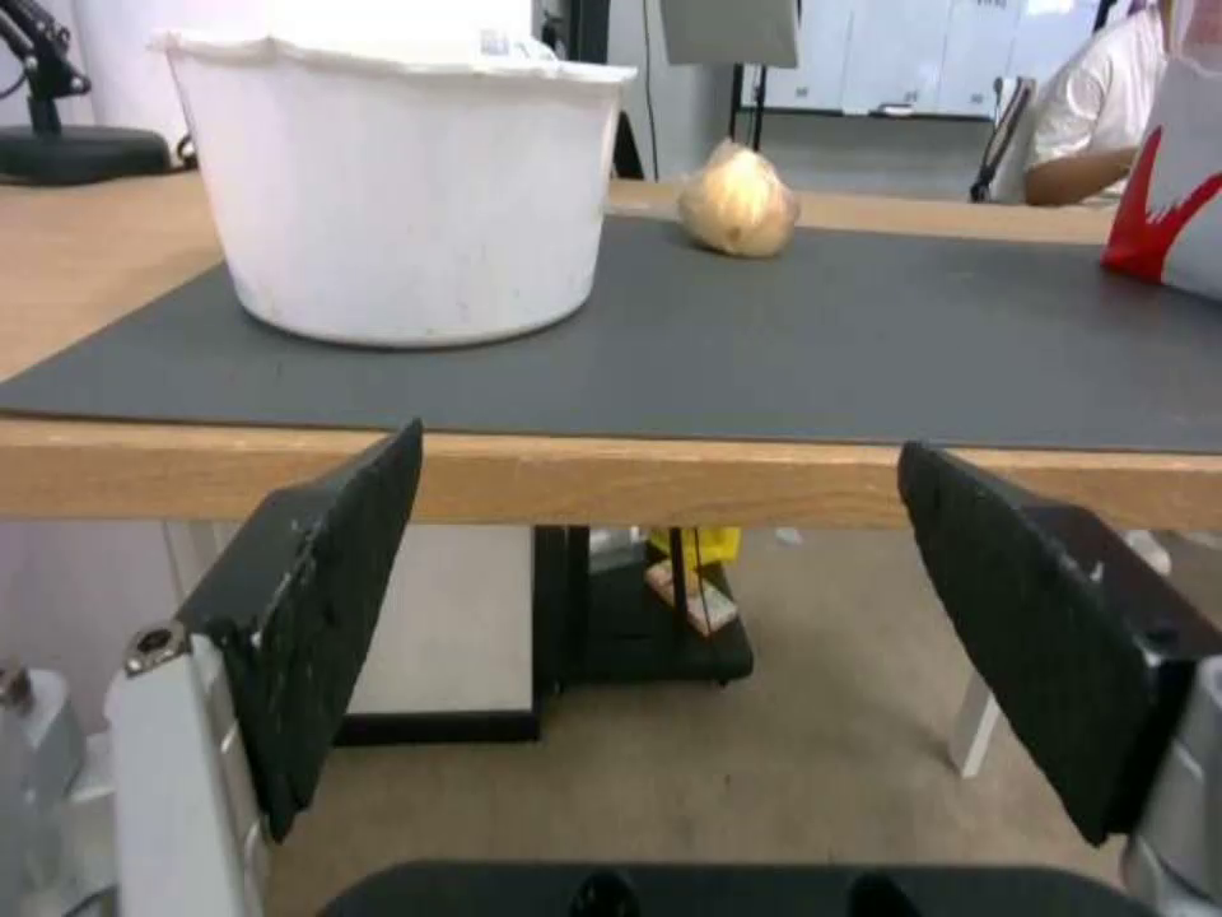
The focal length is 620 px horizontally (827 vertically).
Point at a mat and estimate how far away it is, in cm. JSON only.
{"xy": [764, 344], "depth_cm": 34.6}
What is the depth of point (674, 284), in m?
0.43
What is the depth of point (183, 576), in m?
0.95
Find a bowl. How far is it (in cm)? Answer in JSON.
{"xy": [402, 191], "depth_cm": 26.3}
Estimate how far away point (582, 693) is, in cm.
122.9
